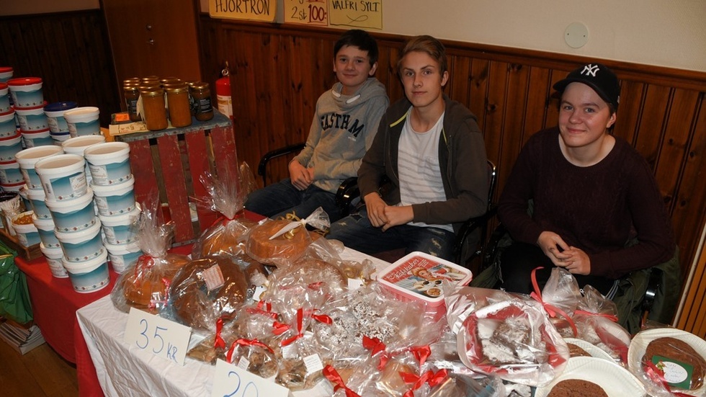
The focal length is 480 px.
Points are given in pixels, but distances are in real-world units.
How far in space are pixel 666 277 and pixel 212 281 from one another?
1.63 metres

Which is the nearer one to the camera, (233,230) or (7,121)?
(233,230)

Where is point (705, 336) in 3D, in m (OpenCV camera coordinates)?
(1.47, 0.58, 2.00)

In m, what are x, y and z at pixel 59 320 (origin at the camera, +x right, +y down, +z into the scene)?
(-1.02, 0.42, 1.66)

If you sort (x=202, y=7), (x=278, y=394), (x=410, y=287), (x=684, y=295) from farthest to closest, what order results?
(x=202, y=7)
(x=684, y=295)
(x=410, y=287)
(x=278, y=394)

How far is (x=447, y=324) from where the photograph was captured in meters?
1.23

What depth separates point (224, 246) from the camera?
159 centimetres

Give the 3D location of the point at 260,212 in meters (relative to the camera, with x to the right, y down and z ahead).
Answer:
(-0.53, 0.08, 2.74)

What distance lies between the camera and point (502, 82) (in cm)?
231

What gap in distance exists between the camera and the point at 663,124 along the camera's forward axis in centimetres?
191

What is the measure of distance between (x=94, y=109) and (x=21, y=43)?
170 inches

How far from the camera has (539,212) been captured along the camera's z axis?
6.76 feet

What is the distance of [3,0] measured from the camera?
5031 millimetres

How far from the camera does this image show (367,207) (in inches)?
90.9

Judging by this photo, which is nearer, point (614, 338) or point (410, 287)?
point (614, 338)

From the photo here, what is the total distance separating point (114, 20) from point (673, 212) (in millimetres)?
5727

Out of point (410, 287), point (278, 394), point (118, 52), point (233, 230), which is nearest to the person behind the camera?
point (278, 394)

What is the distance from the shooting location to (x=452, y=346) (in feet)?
3.71

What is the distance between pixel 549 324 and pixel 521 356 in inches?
4.5

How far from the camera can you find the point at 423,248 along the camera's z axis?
7.02 ft

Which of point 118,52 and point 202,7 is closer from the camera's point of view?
point 202,7

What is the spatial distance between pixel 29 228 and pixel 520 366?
1.72 metres

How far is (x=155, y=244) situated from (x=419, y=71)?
1.32 m
